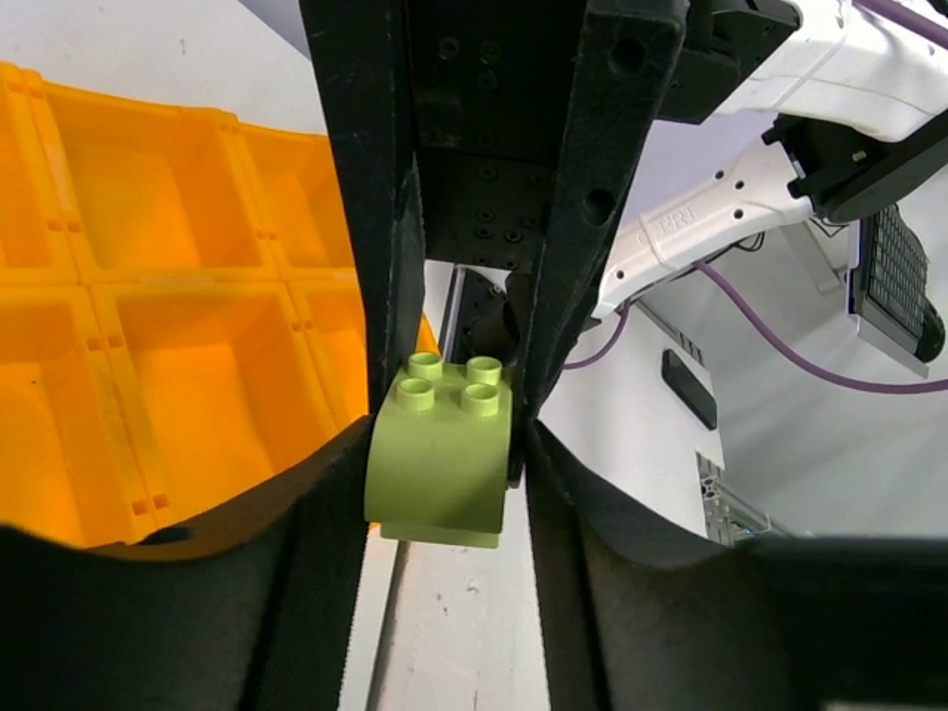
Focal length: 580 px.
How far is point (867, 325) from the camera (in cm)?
62.1
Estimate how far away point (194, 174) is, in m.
0.436
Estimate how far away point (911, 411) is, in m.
1.298
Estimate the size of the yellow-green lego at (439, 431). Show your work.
Actual span ≈ 4.5 cm
Edges: (430, 541), (446, 364)
Span in pixels = sqrt((446 - 430)^2 + (541 - 364)^2) = 178 px
